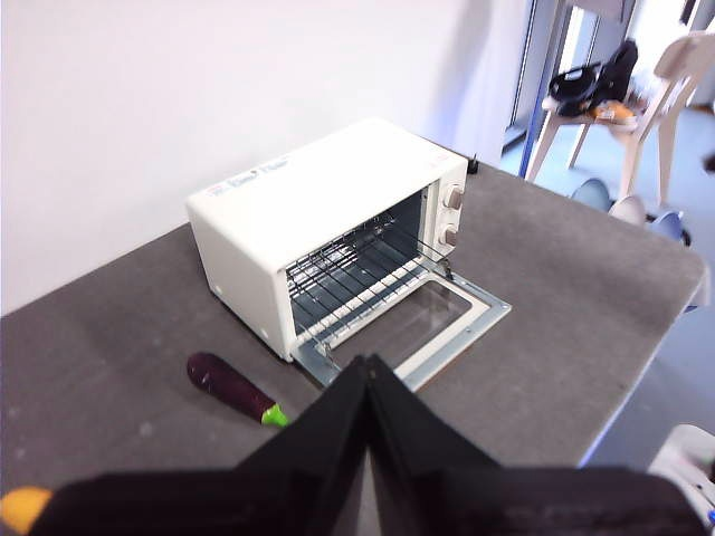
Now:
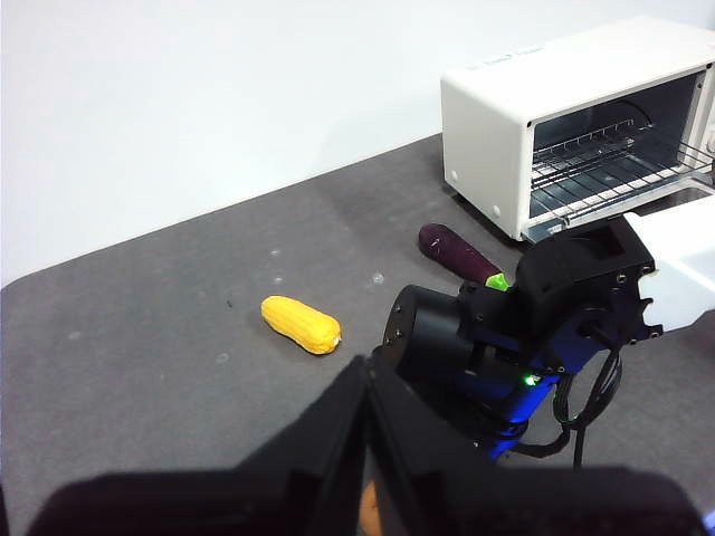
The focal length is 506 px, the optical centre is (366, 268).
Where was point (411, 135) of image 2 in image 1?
[170, 223]
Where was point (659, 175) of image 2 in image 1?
[405, 269]
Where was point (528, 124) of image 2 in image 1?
[279, 271]
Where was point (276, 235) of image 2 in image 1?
[12, 385]
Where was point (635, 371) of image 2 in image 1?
hidden
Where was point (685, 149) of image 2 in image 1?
[422, 245]
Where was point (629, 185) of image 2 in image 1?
[382, 283]
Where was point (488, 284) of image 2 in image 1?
[265, 420]
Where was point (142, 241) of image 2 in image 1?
out of view
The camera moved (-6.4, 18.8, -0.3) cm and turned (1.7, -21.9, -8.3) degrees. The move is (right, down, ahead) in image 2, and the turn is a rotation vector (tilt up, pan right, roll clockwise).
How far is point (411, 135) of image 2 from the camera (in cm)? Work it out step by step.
Match in image 1: (170, 223)
Lens distortion: small
Corrected for the turn = (170, 223) rotated by (-1.7, 21.9, 8.3) degrees = (379, 228)
Parallax in y = 228 - 135 = 93 px
Pixels from centre = 228 - 268 = -40 px
Depth = (focal length * move down - pixels from centre * move ahead) / parallax = (506 * 18.8 - (-40) * (-0.3)) / 93 = (9512.8 - 12) / 93 = 9500.8 / 93 = 102.2 cm
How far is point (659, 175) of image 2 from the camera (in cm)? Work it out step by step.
Match in image 1: (405, 269)
Lens distortion: small
Corrected for the turn = (405, 269) rotated by (-1.7, 21.9, 8.3) degrees = (614, 307)
Parallax in y = 307 - 175 = 132 px
Pixels from centre = 307 - 268 = 39 px
Depth = (focal length * move down - pixels from centre * move ahead) / parallax = (506 * 18.8 - 39 * (-0.3)) / 132 = (9512.8 - (-11.7)) / 132 = 9524.5 / 132 = 72.2 cm
